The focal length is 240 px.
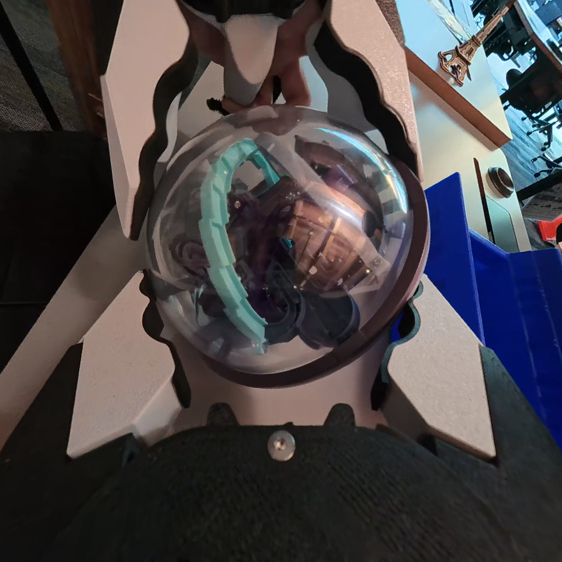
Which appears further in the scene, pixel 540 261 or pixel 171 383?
pixel 540 261

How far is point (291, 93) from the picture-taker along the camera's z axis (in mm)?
166

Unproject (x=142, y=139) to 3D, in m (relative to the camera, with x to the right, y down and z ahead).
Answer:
(-0.059, -0.060, 0.100)

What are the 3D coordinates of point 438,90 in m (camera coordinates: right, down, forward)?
(0.411, -0.496, 0.614)

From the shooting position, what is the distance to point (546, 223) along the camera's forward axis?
2.596 m

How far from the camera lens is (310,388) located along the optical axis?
0.725 feet

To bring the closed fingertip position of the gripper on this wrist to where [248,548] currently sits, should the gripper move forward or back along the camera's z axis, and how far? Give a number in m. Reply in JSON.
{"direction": "back", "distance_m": 0.115}

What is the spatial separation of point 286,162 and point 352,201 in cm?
3.2

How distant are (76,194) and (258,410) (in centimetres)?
28.0

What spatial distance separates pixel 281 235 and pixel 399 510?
0.268 ft

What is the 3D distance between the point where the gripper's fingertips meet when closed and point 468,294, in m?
0.177

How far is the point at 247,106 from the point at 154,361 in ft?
0.588

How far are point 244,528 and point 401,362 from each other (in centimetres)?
5.6

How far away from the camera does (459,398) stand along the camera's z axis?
6.2 cm

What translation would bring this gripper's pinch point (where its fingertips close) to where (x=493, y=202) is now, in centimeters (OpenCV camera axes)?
(49.4, -16.7, 39.5)

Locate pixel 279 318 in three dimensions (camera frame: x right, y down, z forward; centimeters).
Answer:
(-0.1, 1.5, 9.6)

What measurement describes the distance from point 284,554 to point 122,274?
20.0cm

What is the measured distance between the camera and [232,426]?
0.053 meters

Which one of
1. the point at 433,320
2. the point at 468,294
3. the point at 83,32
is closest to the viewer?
the point at 433,320

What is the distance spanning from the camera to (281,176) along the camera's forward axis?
0.324 ft

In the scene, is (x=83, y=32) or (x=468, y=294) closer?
(x=468, y=294)

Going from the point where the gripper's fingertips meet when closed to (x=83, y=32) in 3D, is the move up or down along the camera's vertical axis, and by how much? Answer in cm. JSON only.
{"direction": "up", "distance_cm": 63.4}

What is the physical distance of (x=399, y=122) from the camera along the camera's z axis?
0.396ft

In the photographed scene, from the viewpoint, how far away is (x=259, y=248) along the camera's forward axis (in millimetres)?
97

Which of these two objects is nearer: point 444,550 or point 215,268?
point 444,550

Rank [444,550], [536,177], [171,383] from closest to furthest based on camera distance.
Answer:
[444,550] < [171,383] < [536,177]

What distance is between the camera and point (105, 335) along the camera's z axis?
8.0 cm
